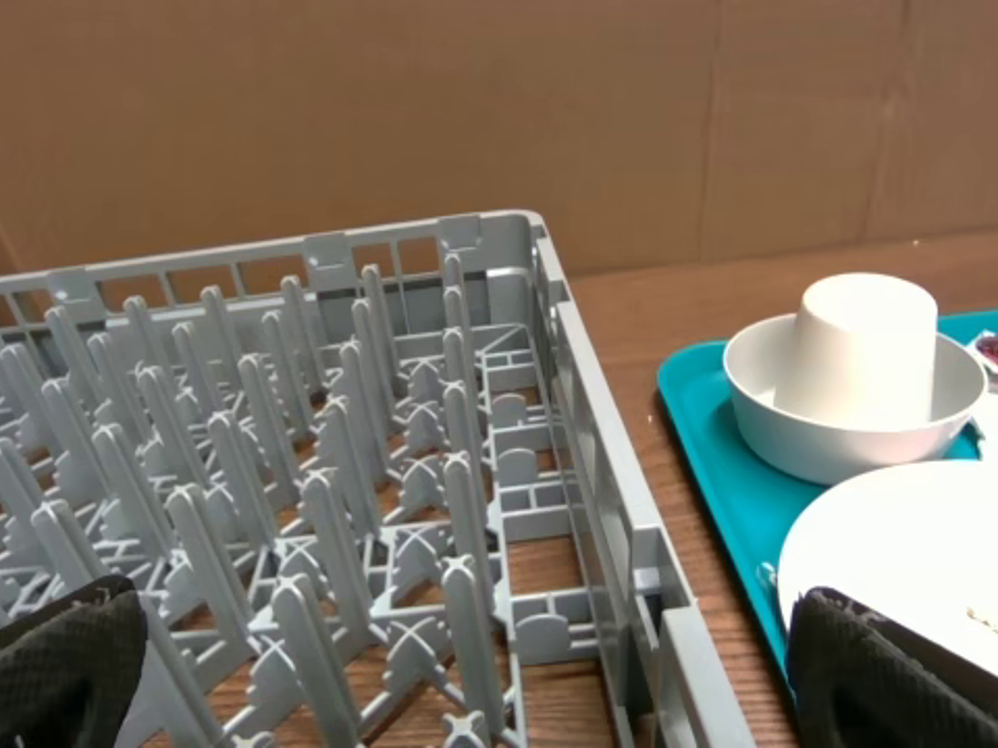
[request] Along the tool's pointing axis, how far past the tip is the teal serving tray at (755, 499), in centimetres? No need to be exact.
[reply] 20 cm
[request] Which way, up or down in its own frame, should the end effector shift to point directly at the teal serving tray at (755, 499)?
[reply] down
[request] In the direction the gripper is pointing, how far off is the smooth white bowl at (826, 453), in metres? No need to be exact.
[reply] 0.20 m
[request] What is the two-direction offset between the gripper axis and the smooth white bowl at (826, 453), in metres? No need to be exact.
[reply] right by 0.17 m and down by 0.10 m
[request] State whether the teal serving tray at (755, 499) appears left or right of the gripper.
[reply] right
